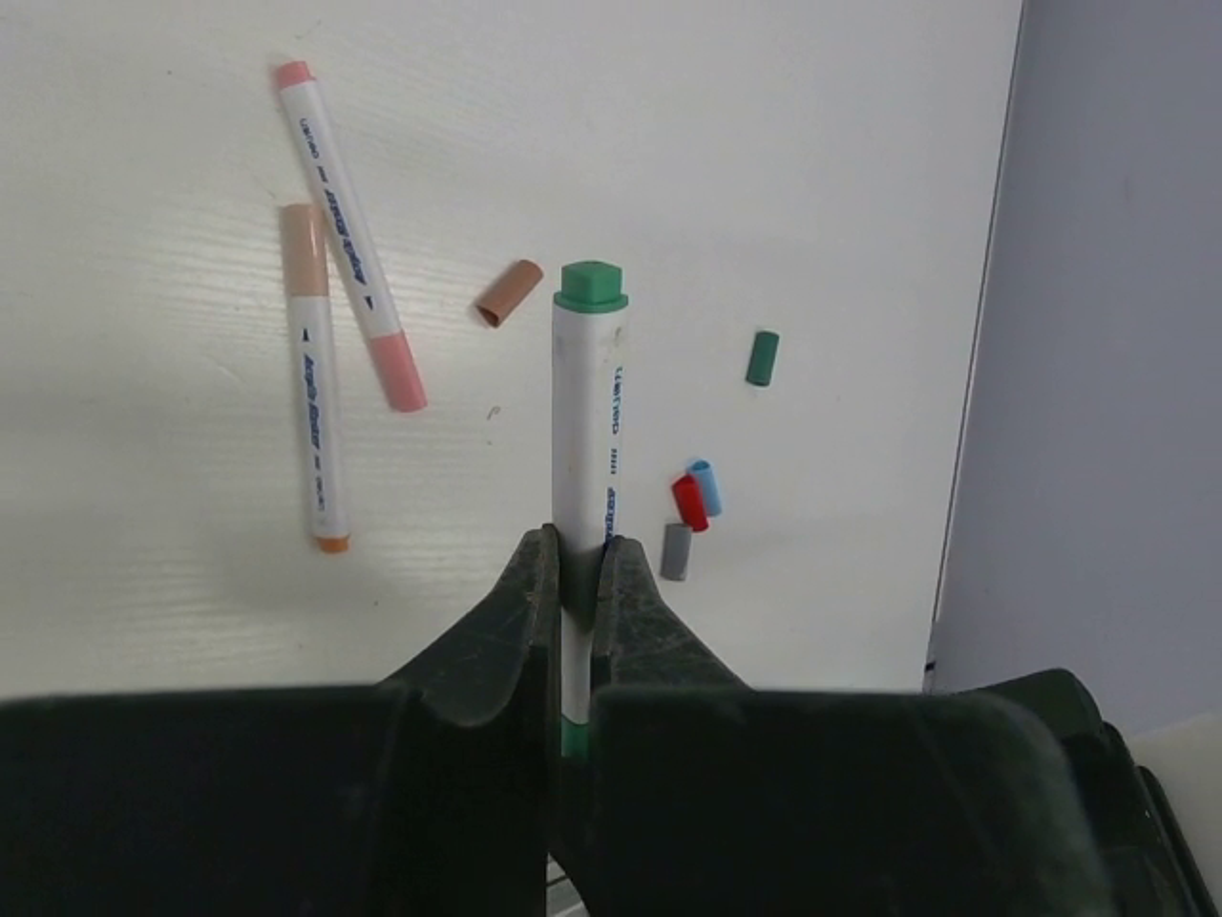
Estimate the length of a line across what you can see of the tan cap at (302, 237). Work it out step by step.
True size ≈ 3.0 cm
Edge pixels: (300, 204), (307, 296)
Size in pixels = √((307 − 300)² + (296 − 204)²) = 92 px
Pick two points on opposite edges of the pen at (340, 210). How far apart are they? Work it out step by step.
True size ≈ 12.2 cm
Edge pixels: (288, 63), (412, 410)
Size in pixels = √((412 − 288)² + (410 − 63)²) = 368 px
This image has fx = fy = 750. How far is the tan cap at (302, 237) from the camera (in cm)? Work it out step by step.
Depth = focal length × true size / size in pixels = 750 × 3.0 / 92 = 24.5 cm
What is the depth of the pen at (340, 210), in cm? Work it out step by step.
Depth = focal length × true size / size in pixels = 750 × 12.2 / 368 = 24.9 cm
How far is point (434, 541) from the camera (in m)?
0.308
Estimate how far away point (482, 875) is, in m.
0.063
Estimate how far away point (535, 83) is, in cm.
30.9
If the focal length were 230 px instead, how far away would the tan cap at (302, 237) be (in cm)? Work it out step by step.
Depth = focal length × true size / size in pixels = 230 × 3.0 / 92 = 7.5 cm
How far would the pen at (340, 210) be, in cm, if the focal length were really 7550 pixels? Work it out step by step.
Depth = focal length × true size / size in pixels = 7550 × 12.2 / 368 = 250.3 cm
